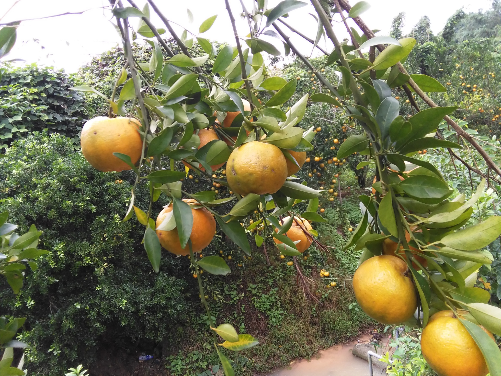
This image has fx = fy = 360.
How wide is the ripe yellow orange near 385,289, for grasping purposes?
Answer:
3.0 inches
